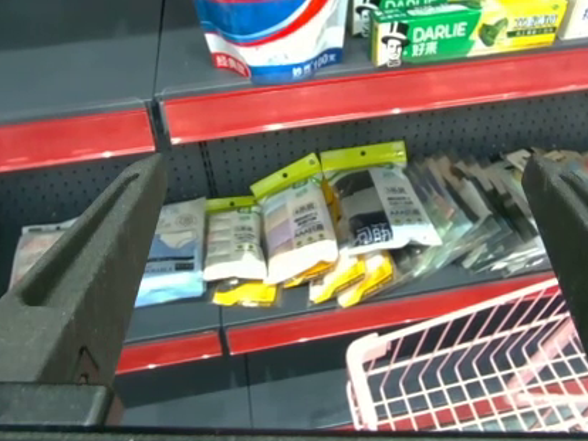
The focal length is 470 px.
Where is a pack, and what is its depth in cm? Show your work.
Location: (300, 238)
Edges: (263, 225), (327, 211)
Span in pixels = sqrt((327 - 263)^2 + (225 - 211)^2) = 66 px
True span: about 11.8 cm
Distance = focal length * true span / span in pixels = 470 * 11.8 / 66 = 84.0 cm
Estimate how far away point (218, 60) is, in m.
0.45
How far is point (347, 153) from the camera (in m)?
0.88
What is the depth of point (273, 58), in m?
0.41
